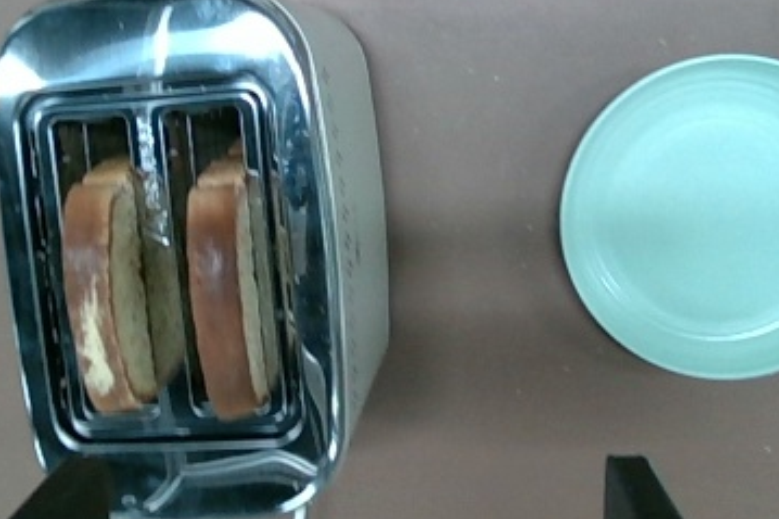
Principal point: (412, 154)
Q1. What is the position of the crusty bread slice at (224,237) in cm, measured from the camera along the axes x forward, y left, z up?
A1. (33.3, 7.5, -3.3)

